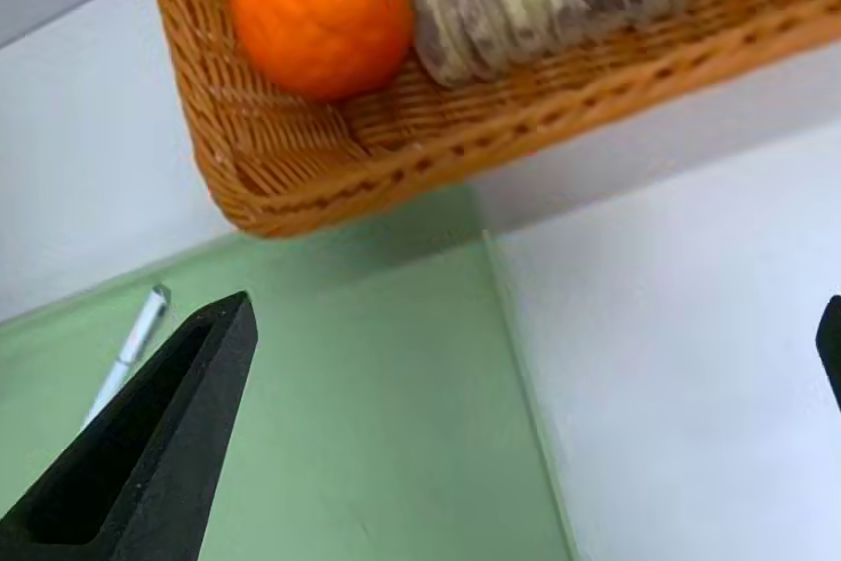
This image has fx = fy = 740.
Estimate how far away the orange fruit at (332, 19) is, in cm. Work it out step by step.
Actual size ~ 7.2 cm
Edges: (233, 19), (411, 19)
Size in pixels = 411 - 233 = 178 px
Depth = focal length * actual size / size in pixels = 740 * 7.2 / 178 = 29.9 cm
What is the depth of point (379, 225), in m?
0.373
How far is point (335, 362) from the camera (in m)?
0.381
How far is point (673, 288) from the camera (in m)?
0.332
